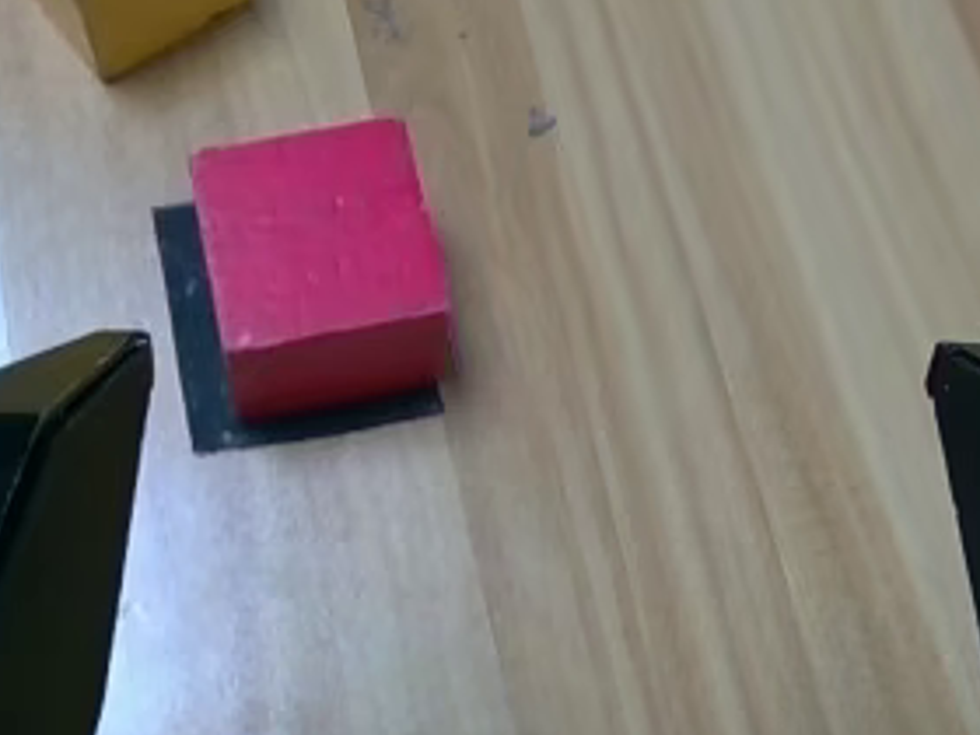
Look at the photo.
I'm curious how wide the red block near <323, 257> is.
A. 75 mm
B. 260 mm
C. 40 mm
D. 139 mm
C

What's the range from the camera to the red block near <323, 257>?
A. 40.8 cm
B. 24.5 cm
B

